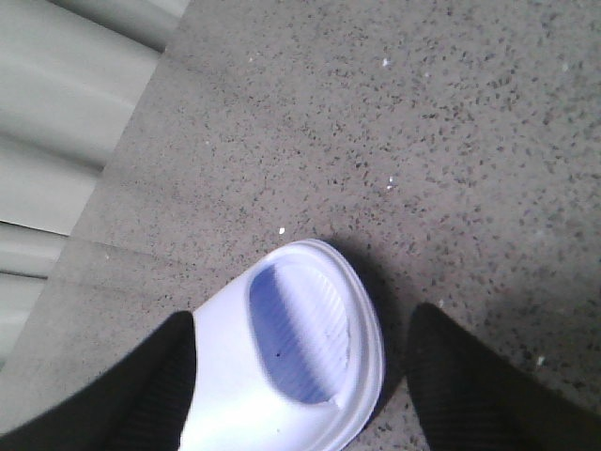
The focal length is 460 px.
Estimate depth: the spot at pixel x=504, y=247.
[A] 31.4 cm
[B] 4.9 cm
[C] 16.9 cm
[D] 9.1 cm
Answer: C
Find out if the spot at pixel x=386, y=201 is farther than 40 cm from the camera
[A] Yes
[B] No
Answer: B
Is the spot at pixel x=491, y=248 in excess of 31 cm from the lens?
[A] No
[B] Yes
Answer: A
Determine whether the spot at pixel x=496, y=357 or the spot at pixel x=183, y=169 is closer to the camera.
[A] the spot at pixel x=183, y=169
[B] the spot at pixel x=496, y=357
Answer: B
Could you tell me how far apart the spot at pixel x=496, y=357 and the spot at pixel x=183, y=169 really are?
[A] 35.0 cm
[B] 138.8 cm
[C] 87.7 cm
[D] 55.4 cm
Answer: A
How far from the spot at pixel x=58, y=106 is the spot at pixel x=241, y=264?
[A] 26.3 cm
[B] 56.0 cm
[C] 38.4 cm
Answer: C
How far is the spot at pixel x=58, y=106 from where the picture was taken?
[A] 29.3 cm
[B] 54.2 cm
[C] 100.1 cm
Answer: B
